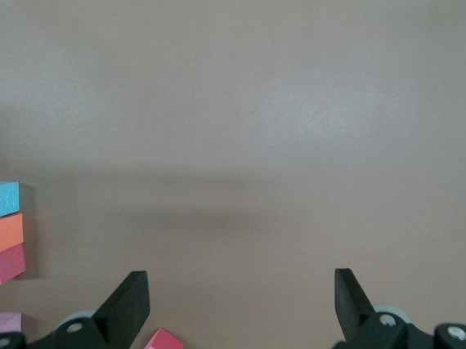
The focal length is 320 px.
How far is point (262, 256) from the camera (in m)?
0.631
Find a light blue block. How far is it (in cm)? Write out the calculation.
Pixel: (10, 189)
Edge pixels: (9, 182), (9, 213)
Size in the image = 213 - 182 = 31 px
True size: about 6.1 cm
Distance = focal length * true size / size in the image = 320 * 6.1 / 31 = 63.0 cm
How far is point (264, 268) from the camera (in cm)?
63.3
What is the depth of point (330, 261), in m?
0.630
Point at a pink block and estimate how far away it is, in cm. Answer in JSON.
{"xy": [166, 341], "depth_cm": 62.3}
